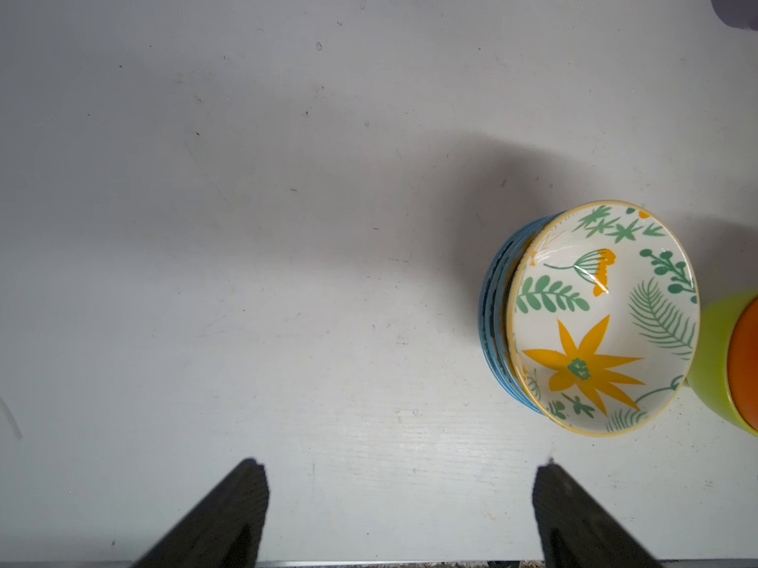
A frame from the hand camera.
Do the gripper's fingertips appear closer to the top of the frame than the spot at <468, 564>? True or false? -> True.
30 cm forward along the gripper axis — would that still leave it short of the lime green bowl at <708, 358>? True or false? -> False.
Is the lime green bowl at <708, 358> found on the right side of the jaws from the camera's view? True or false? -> True.
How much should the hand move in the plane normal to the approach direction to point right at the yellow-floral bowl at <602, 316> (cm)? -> Right: 13.6 cm and down: 3.1 cm.
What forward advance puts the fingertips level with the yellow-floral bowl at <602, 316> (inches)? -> 5.2 in.
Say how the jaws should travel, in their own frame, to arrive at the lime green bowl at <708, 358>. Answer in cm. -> Right: 24.2 cm, down: 7.7 cm and forward: 14.9 cm.
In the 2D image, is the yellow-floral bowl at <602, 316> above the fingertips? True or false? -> True.
